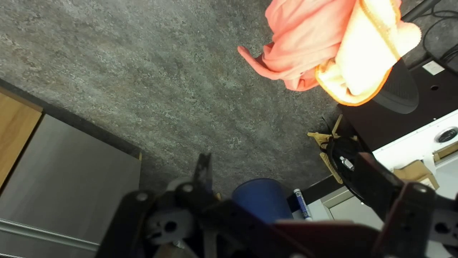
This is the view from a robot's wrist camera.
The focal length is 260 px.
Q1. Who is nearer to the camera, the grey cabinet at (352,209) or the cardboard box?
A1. the cardboard box

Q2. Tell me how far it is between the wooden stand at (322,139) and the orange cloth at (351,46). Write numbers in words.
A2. one hundred eighty-four centimetres

